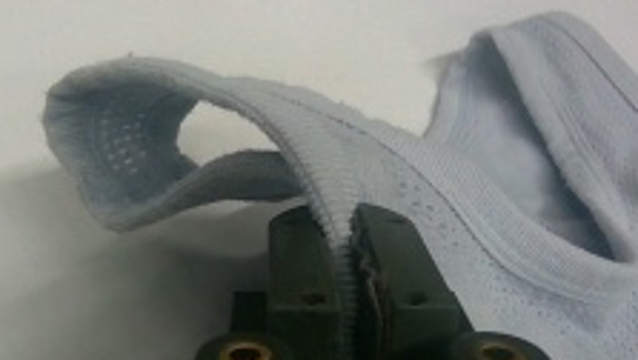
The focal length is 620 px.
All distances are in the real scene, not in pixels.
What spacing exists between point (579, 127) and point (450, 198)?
101 millimetres

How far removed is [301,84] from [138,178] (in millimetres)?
96

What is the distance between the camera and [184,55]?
237 mm

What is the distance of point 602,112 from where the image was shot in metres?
0.26

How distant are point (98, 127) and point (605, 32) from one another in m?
0.28

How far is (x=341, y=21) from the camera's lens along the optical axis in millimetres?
279

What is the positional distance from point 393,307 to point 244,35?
0.631 feet

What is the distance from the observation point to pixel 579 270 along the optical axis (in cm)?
20.4

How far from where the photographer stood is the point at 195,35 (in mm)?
245

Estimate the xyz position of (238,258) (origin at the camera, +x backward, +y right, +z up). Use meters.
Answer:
(-0.192, -0.025, -0.025)

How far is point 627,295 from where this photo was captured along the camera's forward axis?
0.714 feet

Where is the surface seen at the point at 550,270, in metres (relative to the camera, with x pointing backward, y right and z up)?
(-0.201, 0.073, -0.029)

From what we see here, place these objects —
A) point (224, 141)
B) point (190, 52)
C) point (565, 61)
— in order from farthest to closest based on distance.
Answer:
point (565, 61)
point (190, 52)
point (224, 141)

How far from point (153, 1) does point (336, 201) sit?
17.0 centimetres

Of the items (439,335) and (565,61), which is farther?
(565,61)

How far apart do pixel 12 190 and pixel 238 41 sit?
108mm

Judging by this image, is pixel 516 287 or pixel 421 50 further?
pixel 421 50

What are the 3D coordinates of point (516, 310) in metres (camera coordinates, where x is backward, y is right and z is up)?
(-0.194, 0.061, -0.041)

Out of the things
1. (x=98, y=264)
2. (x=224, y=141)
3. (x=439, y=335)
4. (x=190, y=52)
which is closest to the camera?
(x=439, y=335)

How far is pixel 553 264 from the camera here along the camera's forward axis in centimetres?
20.1

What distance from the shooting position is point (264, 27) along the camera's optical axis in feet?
0.85

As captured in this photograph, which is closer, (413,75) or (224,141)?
(224,141)

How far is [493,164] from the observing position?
0.817 feet
